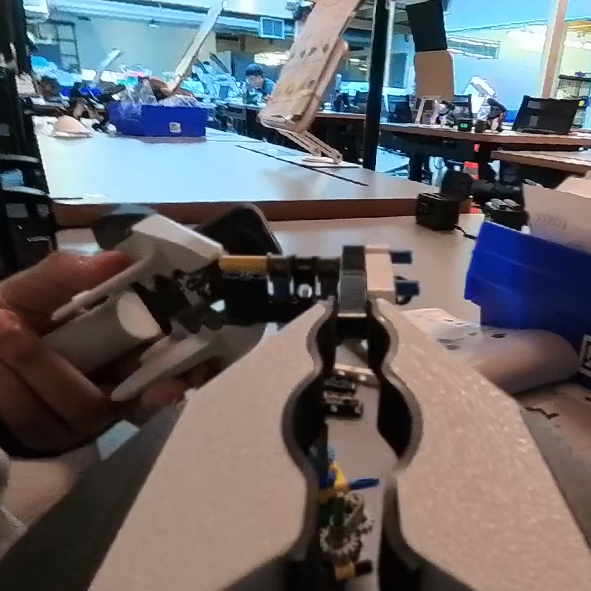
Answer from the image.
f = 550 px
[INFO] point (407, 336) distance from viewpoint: 0.113 metres
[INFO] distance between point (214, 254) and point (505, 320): 0.334 metres
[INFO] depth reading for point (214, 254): 0.187 metres
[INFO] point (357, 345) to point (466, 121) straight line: 2.659 metres
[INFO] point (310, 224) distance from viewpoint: 0.902 metres
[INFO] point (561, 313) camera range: 0.389 metres
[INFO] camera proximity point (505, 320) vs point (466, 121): point (505, 320)
